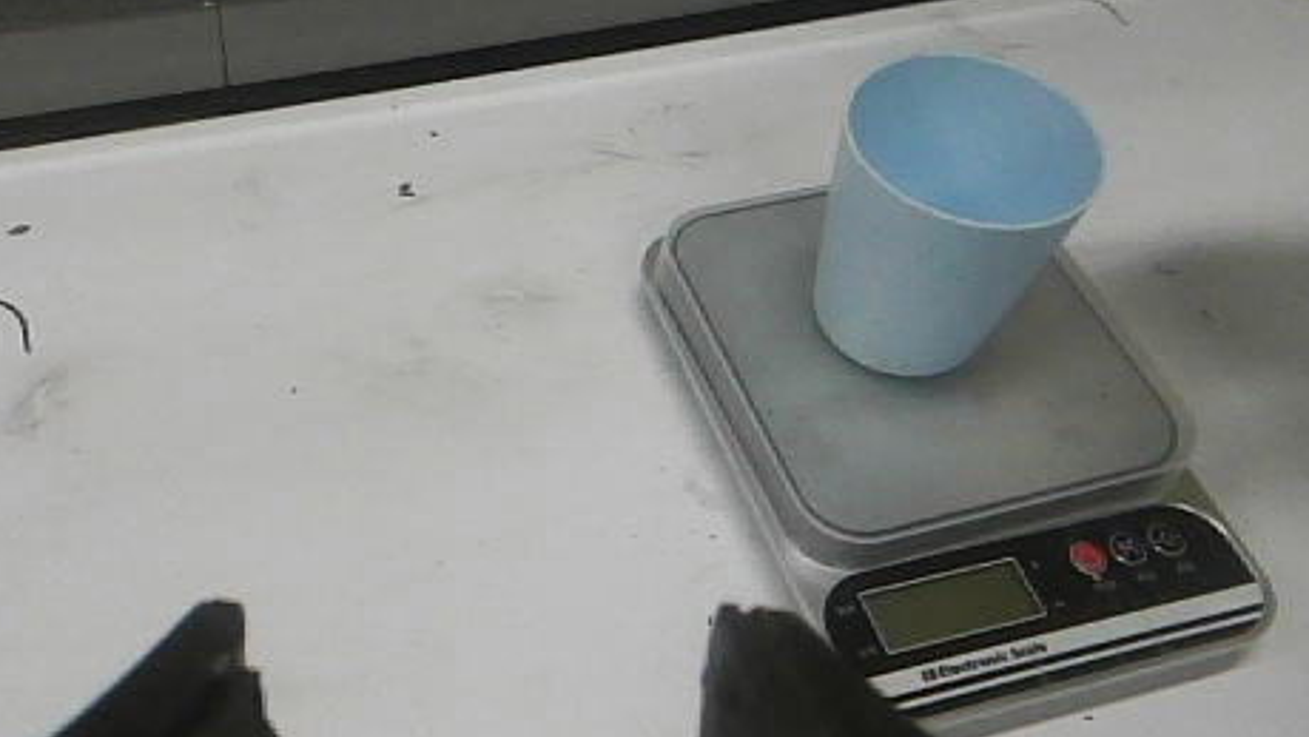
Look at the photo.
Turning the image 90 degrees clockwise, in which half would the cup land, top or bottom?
Bottom.
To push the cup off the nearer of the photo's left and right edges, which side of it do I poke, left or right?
Left.
